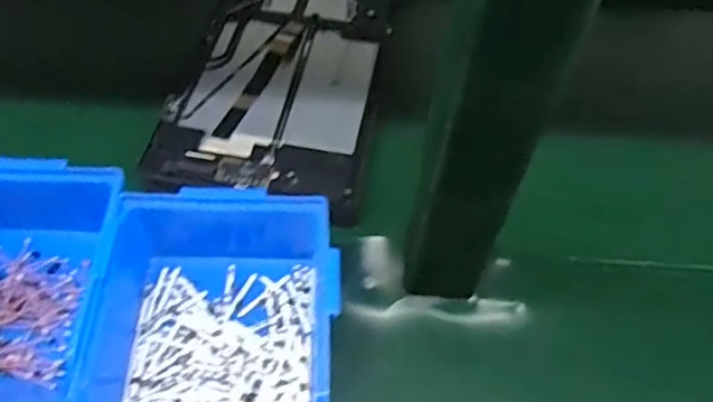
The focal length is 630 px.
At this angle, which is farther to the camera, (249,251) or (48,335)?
(249,251)

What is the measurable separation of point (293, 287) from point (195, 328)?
0.065m

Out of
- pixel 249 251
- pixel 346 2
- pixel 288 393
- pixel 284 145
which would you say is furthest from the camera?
pixel 346 2

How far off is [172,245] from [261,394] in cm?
11.3

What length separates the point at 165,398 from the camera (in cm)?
34.8

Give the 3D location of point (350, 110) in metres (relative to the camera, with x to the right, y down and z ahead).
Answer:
(-0.005, -0.068, 0.479)

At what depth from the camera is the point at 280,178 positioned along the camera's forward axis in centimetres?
43.0

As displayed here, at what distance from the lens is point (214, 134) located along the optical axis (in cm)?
45.1

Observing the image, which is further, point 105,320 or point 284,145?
point 284,145

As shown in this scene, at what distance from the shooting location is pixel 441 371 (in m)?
0.378

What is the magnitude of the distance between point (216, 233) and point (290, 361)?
9.8 cm

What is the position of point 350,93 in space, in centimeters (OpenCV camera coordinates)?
(-0.5, -8.3, 49.4)

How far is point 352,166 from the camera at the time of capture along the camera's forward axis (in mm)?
444

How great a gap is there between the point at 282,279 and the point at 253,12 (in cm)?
25.6

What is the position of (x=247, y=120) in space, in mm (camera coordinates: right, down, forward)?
(-81, -60, 465)

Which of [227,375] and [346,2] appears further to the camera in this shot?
[346,2]

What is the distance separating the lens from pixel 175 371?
1.174 ft

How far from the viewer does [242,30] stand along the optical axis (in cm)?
52.8

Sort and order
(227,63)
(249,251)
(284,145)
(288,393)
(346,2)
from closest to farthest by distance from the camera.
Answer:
(288,393)
(249,251)
(284,145)
(227,63)
(346,2)

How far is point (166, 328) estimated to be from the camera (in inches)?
14.62

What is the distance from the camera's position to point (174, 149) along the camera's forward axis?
1.436 ft

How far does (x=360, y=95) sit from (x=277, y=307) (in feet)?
0.614

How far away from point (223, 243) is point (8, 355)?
0.141 m
